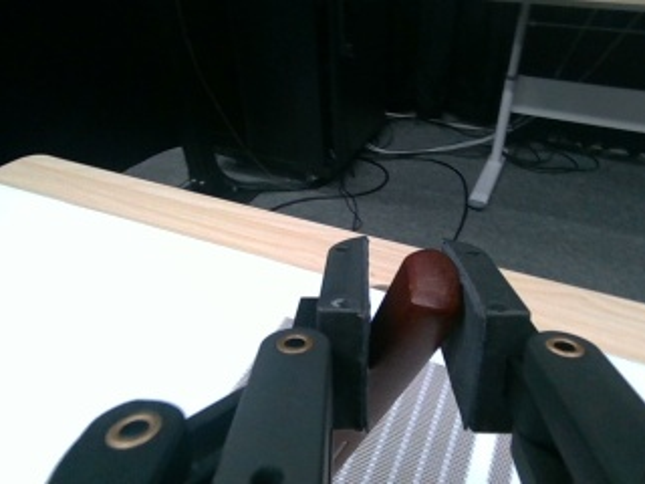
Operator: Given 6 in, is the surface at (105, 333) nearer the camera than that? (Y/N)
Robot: N.
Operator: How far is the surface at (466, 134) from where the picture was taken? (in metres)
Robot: 2.108 m, roughly.
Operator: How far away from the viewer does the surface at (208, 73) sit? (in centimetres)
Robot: I'd estimate 148.4 cm.
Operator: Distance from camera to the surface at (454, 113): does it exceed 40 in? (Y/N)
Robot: Y.
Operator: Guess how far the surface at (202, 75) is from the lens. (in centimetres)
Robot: The surface at (202, 75) sits about 148.5 cm away.
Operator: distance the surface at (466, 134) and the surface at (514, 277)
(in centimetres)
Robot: Roughly 189.7 cm.
